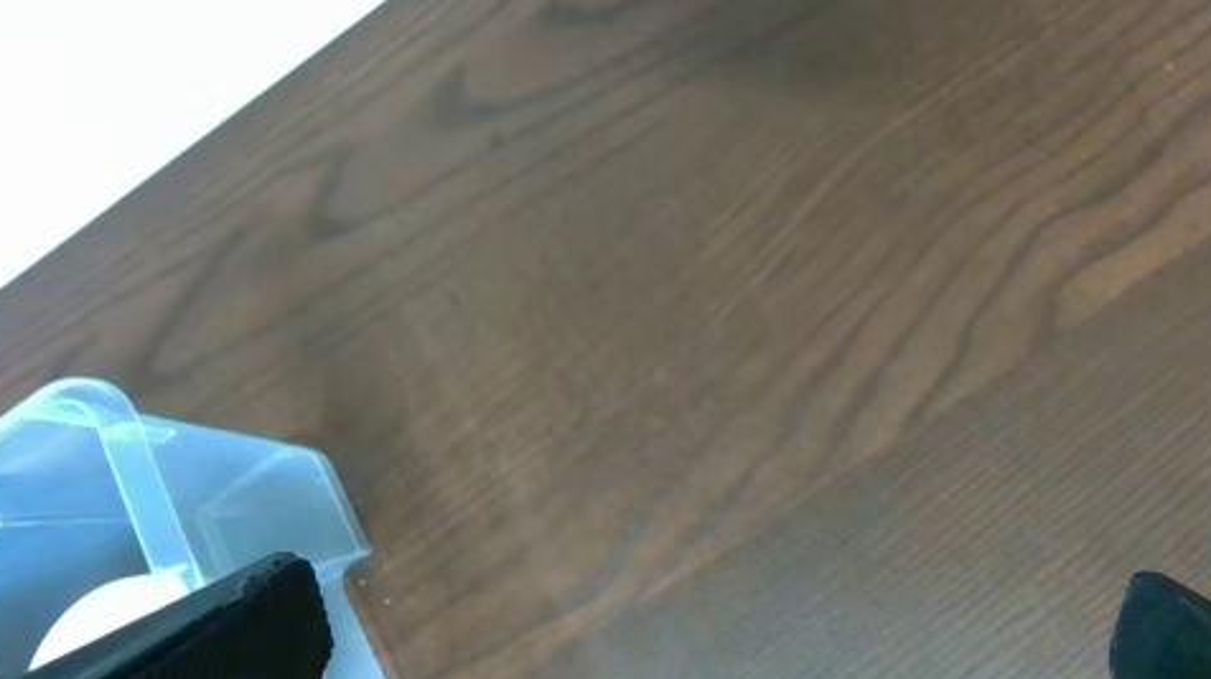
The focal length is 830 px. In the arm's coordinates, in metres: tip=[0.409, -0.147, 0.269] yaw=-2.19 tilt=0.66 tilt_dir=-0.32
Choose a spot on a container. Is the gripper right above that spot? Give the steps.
Container: pixel (95, 492)
Where the gripper would land: (846, 533)
Offset right in the image: about -0.322 m
Offset up in the image: about 0.014 m
Image right, in the arm's axes = (cos(yaw), sin(yaw)) = (cos(-2.19), sin(-2.19)) = (-0.580, -0.814)
Image up, in the arm's axes = (-sin(yaw), cos(yaw)) = (0.814, -0.580)
Move = offset right * image right + offset up * image up = -0.322 * (-0.580, -0.814) + 0.014 * (0.814, -0.580) = (0.198, 0.254) m
Target = tip + move = (0.409, -0.147) + (0.198, 0.254) = (0.607, 0.107) m
Distance to move = sqrt(0.198^2 + 0.254^2) = 0.322 m
Lined up (within 0.02 m)? 0.322 >= 0.02, so no
